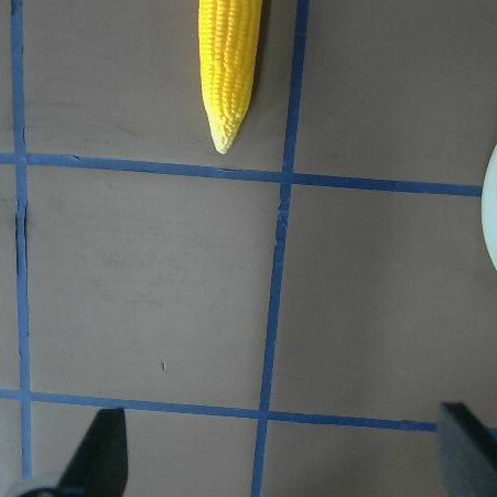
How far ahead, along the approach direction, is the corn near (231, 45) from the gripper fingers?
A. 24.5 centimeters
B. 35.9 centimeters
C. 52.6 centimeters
A.

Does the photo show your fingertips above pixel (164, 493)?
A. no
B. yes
B.

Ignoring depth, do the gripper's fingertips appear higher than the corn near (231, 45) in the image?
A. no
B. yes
A.

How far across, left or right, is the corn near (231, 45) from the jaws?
1.7 centimeters left

